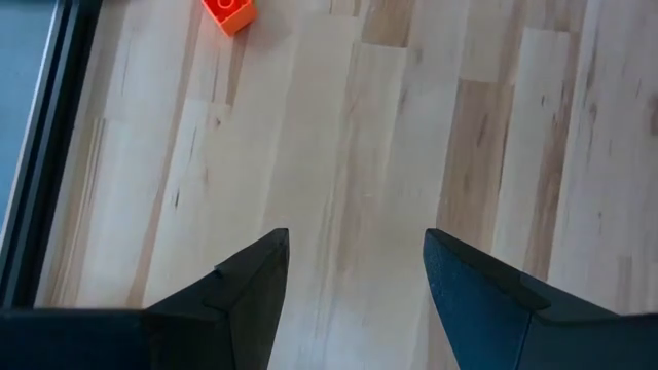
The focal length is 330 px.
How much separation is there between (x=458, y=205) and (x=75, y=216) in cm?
32.3

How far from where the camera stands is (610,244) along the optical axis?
0.25 m

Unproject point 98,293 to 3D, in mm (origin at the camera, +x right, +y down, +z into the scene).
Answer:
(-199, 90, 280)

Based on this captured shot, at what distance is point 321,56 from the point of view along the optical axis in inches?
10.98

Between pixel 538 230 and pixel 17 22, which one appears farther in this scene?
pixel 17 22

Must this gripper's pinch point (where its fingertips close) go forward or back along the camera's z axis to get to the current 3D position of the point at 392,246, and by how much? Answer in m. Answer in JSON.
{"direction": "forward", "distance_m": 0.153}

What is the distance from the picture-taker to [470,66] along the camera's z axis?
26.7 centimetres

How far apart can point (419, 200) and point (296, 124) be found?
0.386 ft

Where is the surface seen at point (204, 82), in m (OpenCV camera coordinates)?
(-0.110, -0.091, 0.286)

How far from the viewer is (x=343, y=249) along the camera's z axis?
266 mm

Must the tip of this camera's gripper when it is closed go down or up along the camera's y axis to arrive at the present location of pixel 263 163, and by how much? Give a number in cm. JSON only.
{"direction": "up", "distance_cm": 3.9}

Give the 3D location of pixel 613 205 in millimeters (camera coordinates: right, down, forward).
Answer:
(214, 13, 250)

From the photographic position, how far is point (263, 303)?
7.7 centimetres

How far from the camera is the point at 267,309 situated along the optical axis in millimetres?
81

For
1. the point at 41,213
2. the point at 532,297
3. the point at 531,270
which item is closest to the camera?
the point at 532,297

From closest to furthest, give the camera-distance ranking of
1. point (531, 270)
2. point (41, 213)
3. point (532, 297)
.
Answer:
point (532, 297) < point (531, 270) < point (41, 213)

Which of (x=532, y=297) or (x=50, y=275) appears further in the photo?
(x=50, y=275)

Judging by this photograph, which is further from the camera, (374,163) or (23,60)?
(23,60)

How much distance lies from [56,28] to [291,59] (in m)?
0.21

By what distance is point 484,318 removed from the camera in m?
0.07

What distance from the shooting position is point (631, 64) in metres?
0.26

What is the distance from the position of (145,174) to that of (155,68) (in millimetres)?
94

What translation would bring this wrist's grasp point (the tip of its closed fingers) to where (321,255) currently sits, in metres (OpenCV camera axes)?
(-0.018, 0.035, 0.158)

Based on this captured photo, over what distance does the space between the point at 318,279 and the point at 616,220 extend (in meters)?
0.23

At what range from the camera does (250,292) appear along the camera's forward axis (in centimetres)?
6.7

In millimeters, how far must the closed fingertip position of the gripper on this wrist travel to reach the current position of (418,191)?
166
